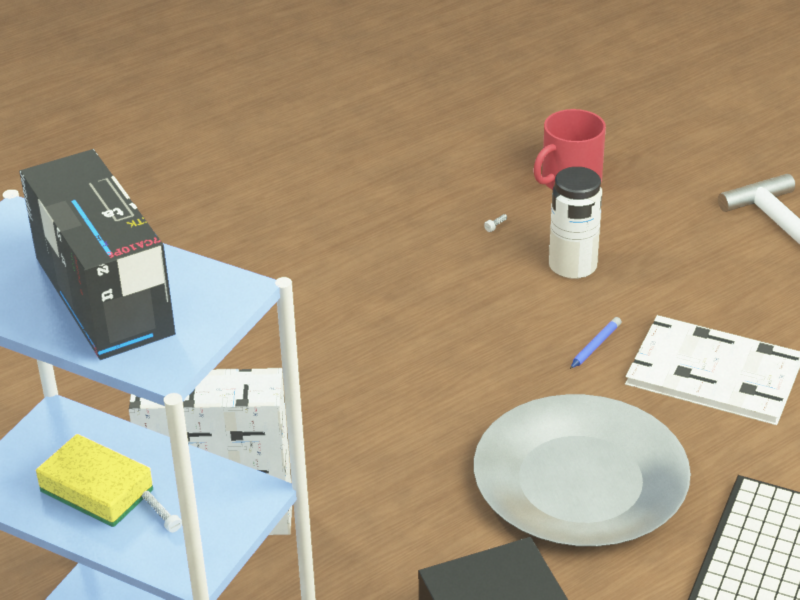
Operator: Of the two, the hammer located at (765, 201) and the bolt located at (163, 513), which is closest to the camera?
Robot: Measured from the camera, the closer of the hammer located at (765, 201) and the bolt located at (163, 513) is the bolt.
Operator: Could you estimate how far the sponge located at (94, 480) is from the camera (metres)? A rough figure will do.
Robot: Relative to the camera, the sponge located at (94, 480) sits at a depth of 1.5m.
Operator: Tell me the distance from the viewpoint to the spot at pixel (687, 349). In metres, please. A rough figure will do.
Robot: The spot at pixel (687, 349) is at a depth of 2.0m.
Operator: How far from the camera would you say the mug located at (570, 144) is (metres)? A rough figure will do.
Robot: In this image, the depth of the mug located at (570, 144) is roughly 2.3m.
